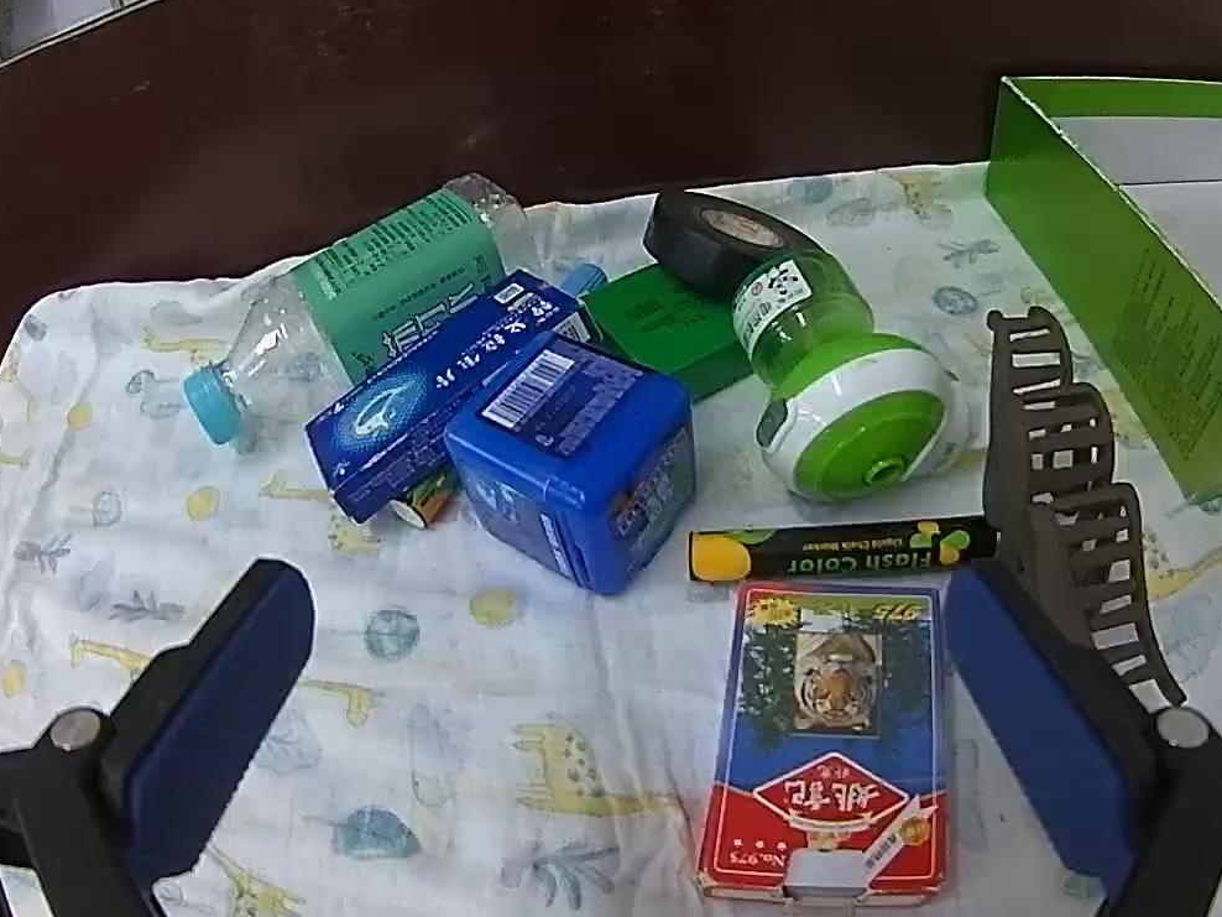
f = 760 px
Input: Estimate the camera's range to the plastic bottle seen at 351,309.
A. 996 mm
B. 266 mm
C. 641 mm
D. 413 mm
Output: B
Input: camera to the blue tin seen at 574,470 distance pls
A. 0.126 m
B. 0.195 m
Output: B
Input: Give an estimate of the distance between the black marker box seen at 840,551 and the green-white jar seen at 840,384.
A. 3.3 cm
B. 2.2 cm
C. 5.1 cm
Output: C
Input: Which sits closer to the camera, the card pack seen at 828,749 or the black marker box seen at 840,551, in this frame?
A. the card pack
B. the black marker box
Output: A
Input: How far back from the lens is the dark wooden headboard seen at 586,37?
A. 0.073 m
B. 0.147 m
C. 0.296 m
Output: C
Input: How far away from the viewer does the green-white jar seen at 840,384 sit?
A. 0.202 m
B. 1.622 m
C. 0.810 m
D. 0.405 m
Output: A
